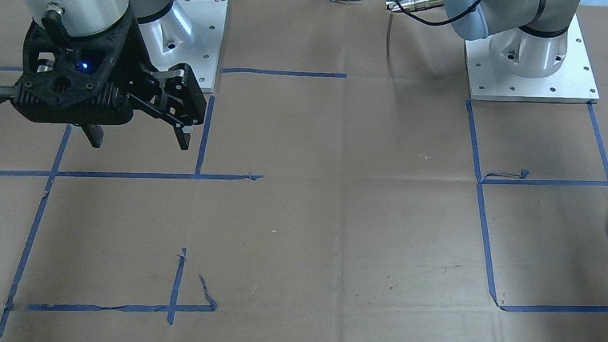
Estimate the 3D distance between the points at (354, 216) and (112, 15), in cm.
54.1
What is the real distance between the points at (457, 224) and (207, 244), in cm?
41.2
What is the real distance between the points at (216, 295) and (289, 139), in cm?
31.4
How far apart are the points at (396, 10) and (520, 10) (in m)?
0.30
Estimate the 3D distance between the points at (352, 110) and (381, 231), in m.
0.26
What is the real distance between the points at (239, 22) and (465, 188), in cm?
59.1
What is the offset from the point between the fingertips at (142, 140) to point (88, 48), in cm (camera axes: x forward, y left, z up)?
-15.3, -2.3, 5.2
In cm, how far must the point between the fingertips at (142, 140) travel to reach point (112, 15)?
18.4
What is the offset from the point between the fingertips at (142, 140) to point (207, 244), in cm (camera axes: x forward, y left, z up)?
29.1, 2.2, -12.3
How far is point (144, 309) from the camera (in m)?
0.83
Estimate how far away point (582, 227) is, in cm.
94.7
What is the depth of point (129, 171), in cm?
95.6
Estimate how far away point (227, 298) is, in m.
0.86
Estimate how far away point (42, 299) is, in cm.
83.6
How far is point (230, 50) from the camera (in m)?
1.11
